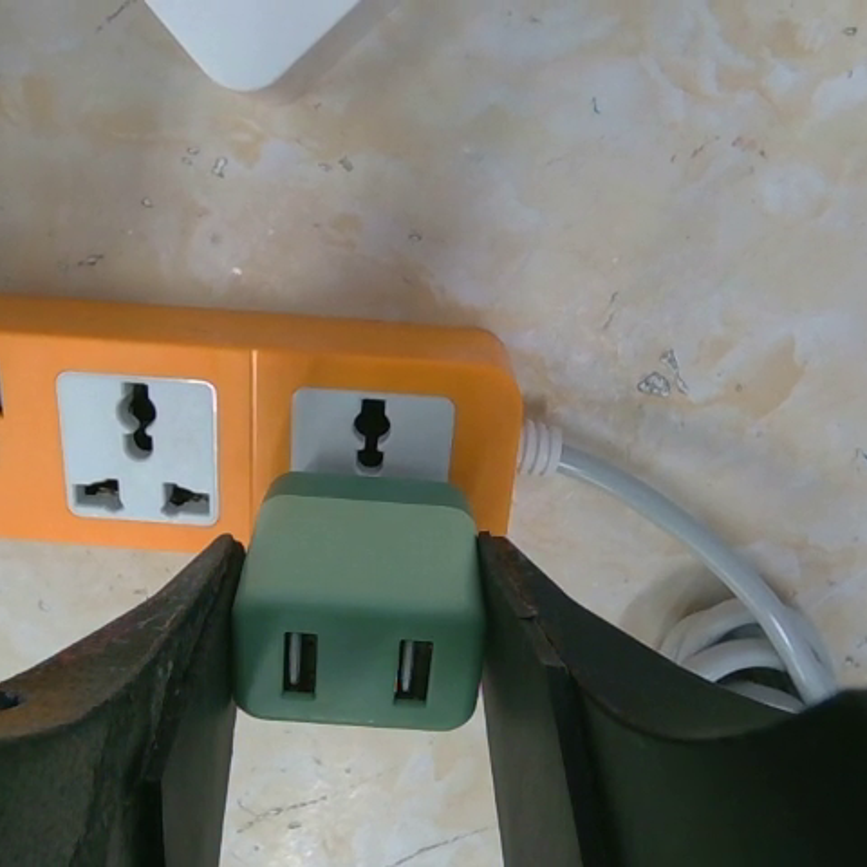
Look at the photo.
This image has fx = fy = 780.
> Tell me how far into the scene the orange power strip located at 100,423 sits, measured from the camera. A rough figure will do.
16cm
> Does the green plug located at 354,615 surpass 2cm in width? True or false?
true
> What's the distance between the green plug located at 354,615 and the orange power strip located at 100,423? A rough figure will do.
8cm
